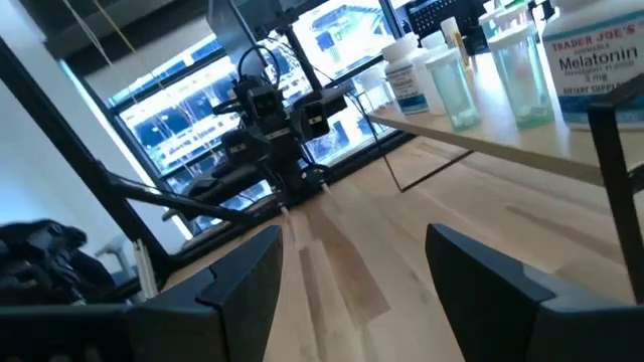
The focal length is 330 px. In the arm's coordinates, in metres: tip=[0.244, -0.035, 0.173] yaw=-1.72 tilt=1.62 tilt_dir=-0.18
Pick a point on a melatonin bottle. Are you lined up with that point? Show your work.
Melatonin bottle: pixel (594, 60)
Going straight down, the gripper lands: below the picture
Offset right in the picture ≈ 0.131 m
Offset up in the picture ≈ 0.066 m
Picture right, in the arm's axes = (cos(yaw), sin(yaw)) = (cos(-1.72), sin(-1.72)) = (-0.149, -0.989)
Picture up, in the arm's axes = (-sin(yaw), cos(yaw)) = (0.989, -0.149)
Move = offset right * picture right + offset up * picture up = 0.131 * (-0.149, -0.989) + 0.066 * (0.989, -0.149) = (0.046, -0.139) m
Target = tip + move = (0.244, -0.035) + (0.046, -0.139) = (0.290, -0.174) m
Length of the move = sqrt(0.046^2 + (-0.139)^2) = 0.146 m
Lined up (within 0.02 m)? 0.146 >= 0.02, so no
